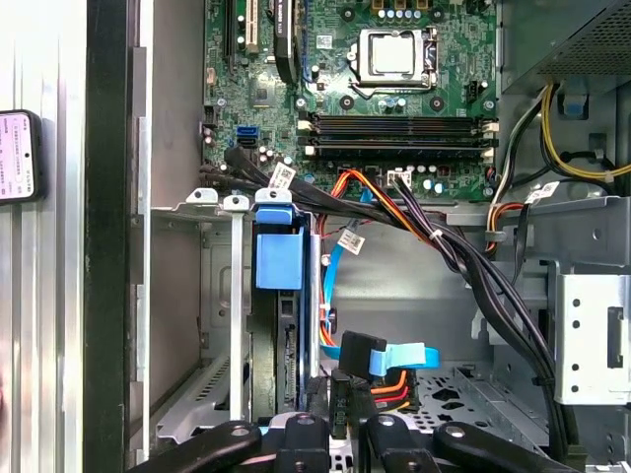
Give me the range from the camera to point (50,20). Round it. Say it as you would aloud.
thirty-five centimetres
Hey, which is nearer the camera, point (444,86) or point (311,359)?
point (311,359)
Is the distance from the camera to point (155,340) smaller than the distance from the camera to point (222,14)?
yes
